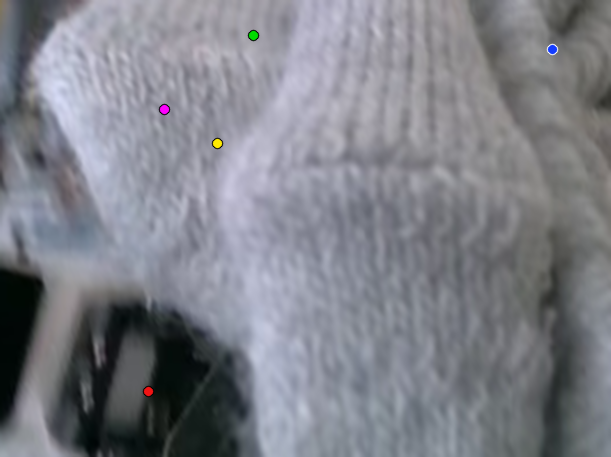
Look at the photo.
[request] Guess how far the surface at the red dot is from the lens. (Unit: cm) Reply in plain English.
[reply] Its depth is about 21.1 cm.
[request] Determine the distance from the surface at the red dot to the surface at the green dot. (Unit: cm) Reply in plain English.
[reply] Looks like 14.6 cm.
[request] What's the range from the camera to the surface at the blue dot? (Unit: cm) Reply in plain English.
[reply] Approximately 9.0 cm.
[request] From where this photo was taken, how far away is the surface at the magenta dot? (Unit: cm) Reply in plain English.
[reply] 7.7 cm or so.
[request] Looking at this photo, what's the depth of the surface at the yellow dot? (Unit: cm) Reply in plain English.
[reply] 7.7 cm.
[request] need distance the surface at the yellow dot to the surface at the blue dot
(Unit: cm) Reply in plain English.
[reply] They're about 3.7 cm apart.
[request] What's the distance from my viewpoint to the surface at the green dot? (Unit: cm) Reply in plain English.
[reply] It's about 7.9 cm away.
